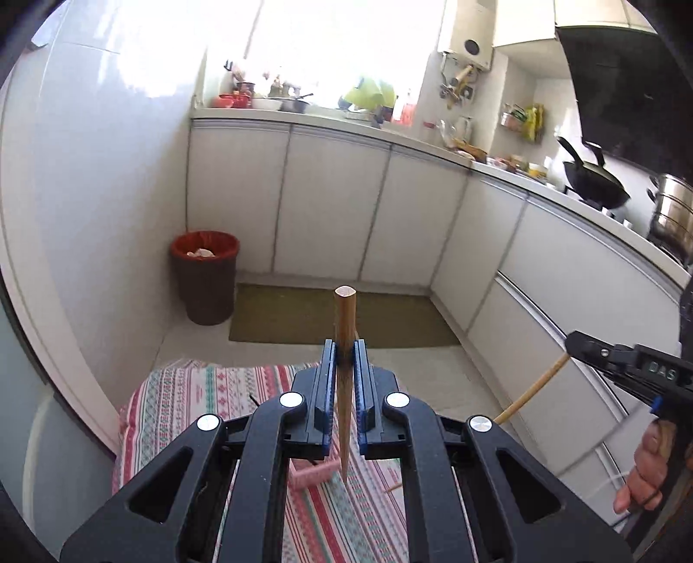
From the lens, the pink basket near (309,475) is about 28.8 cm away.
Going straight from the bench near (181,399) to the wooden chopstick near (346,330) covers 47.0 cm.
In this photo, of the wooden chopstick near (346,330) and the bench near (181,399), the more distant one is the bench.
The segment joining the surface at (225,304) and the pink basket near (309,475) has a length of 80.6 cm.
